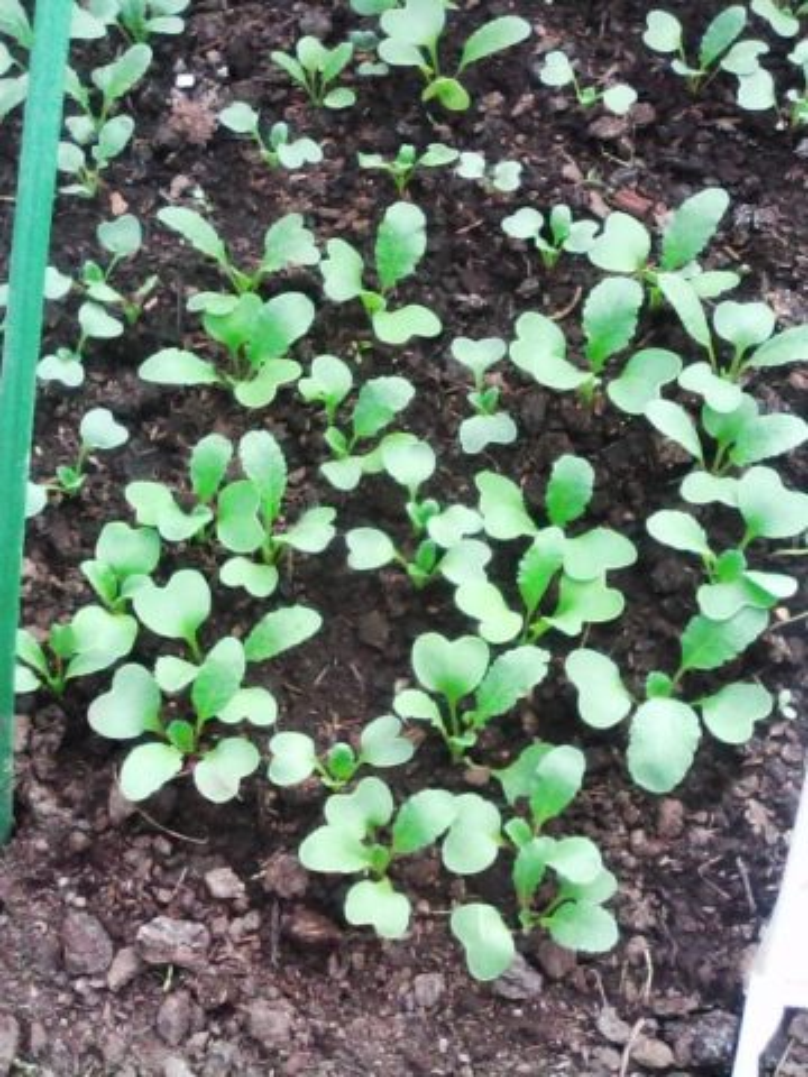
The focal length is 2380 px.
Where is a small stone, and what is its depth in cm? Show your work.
Position in the image: (173, 943)
Edge pixels: (138, 939), (209, 945)
Apparent size = √((209 − 138)² + (945 − 939)²) = 71 px
Real size ≈ 2.1 cm
Depth = focal length × real size / apparent size = 2380 × 2.1 / 71 = 70.4 cm
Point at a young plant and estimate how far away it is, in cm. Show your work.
Position in the image: (203, 689)
Edge pixels: (142, 799), (274, 611)
Apparent size = √((274 − 142)² + (799 − 611)²) = 230 px
Real size ≈ 7.0 cm
Depth = focal length × real size / apparent size = 2380 × 7.0 / 230 = 72.4 cm
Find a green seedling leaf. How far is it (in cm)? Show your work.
Position in the image: (611, 317)
Edge pixels: (593, 369), (625, 279)
Apparent size = √((625 − 593)² + (369 − 279)²) = 96 px
Real size ≈ 3.2 cm
Depth = focal length × real size / apparent size = 2380 × 3.2 / 96 = 79.3 cm
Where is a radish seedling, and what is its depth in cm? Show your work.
Position in the image: (546, 559)
Edge pixels: (530, 640), (568, 456)
Apparent size = √((568 − 530)² + (640 − 456)²) = 188 px
Real size ≈ 6.0 cm
Depth = focal length × real size / apparent size = 2380 × 6.0 / 188 = 76.0 cm
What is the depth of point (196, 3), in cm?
91.9
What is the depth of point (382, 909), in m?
0.694
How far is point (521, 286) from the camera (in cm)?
84.2
